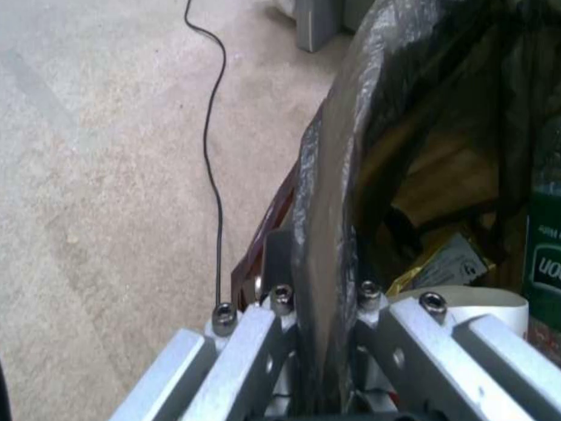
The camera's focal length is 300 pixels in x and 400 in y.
deeper object, the surface at x=68, y=238 vs the surface at x=36, y=338:
surface at x=68, y=238
deeper object, the surface at x=165, y=175 vs the surface at x=19, y=347:
surface at x=165, y=175
deeper object, the surface at x=137, y=284 vs the surface at x=160, y=134:
surface at x=160, y=134
the surface at x=13, y=121 camera depth (m):
0.667
